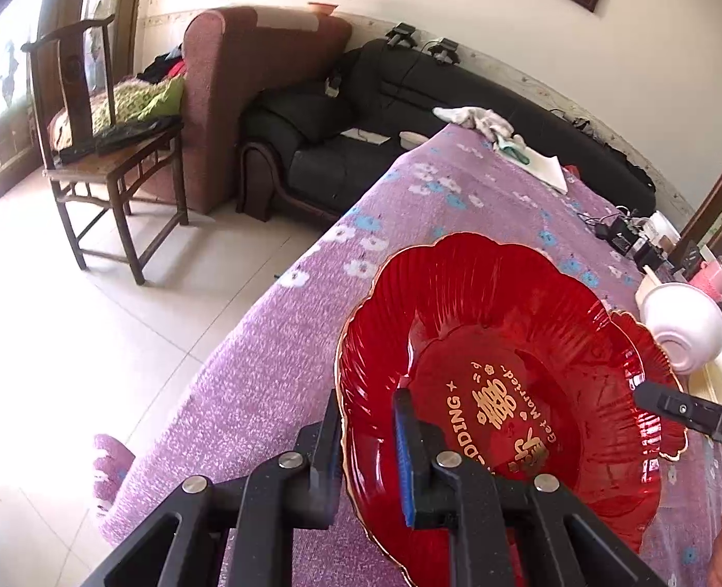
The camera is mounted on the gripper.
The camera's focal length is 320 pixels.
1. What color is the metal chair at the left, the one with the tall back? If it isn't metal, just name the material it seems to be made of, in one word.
Wood
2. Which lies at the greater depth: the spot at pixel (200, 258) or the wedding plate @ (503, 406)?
spot at pixel (200, 258)
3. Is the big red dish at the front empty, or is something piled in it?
The red dish is empty, with only printed gold lettering on its inside.
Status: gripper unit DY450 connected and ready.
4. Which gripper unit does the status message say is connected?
Unit DY450
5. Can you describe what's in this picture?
A dark gripper is at a shiny red scalloped dish with gold lettering, over a table with a purple flowered cloth, in a room with a black sofa, a reddish-brown armchair and a wooden chair.
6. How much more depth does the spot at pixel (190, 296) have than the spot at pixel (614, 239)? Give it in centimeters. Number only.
60.9
